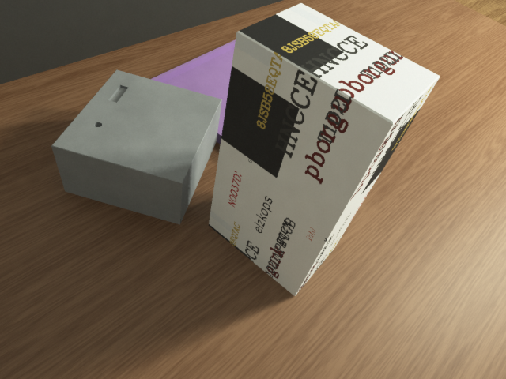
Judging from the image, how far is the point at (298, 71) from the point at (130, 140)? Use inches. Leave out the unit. 7
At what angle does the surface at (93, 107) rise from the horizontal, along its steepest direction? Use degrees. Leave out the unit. 0
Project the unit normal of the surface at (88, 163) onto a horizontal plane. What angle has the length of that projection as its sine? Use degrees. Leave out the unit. 90
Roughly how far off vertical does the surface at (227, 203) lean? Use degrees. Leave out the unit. 0
